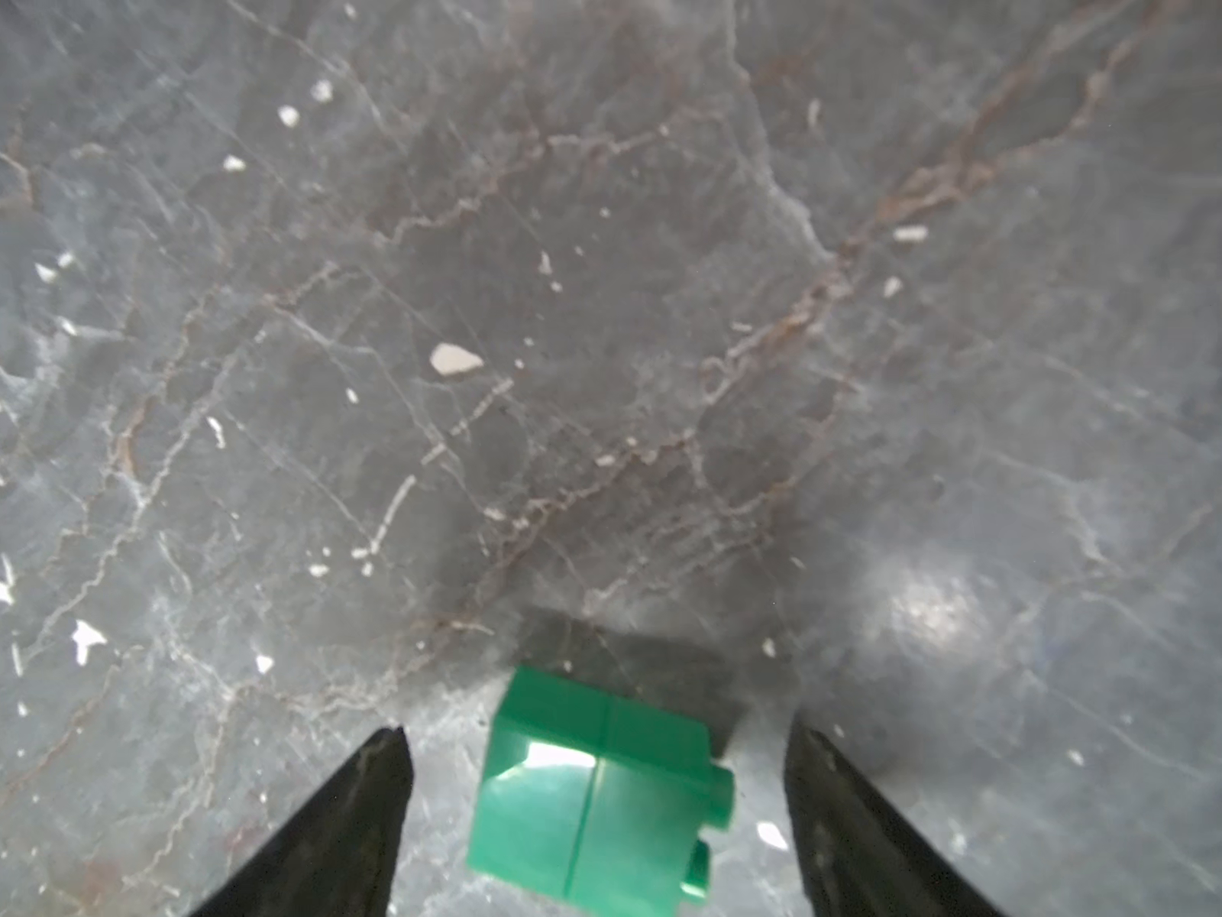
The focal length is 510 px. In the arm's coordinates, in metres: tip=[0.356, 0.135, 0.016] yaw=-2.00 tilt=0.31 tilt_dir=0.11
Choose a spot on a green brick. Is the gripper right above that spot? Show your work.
Green brick: pixel (594, 794)
Going straight down, the gripper lands at: (606, 752)
Gap right in the image ≈ -0.001 m
Gap up in the image ≈ -0.003 m
Image right, in the arm's axes = (cos(yaw), sin(yaw)) = (cos(-2.00), sin(-2.00)) = (-0.416, -0.909)
Image up, in the arm's axes = (-sin(yaw), cos(yaw)) = (0.909, -0.416)
Move = gap right · image right + gap up · image up = -0.001 · (-0.416, -0.909) + (-0.003) · (0.909, -0.416) = (-0.002, 0.002) m
Goal = tip + move = (0.356, 0.135) + (-0.002, 0.002) = (0.354, 0.137) m
Distance to move = √((-0.002)² + 0.002²) = 0.003 m
Lined up (within 0.02 m)? 0.003 < 0.02, so yes
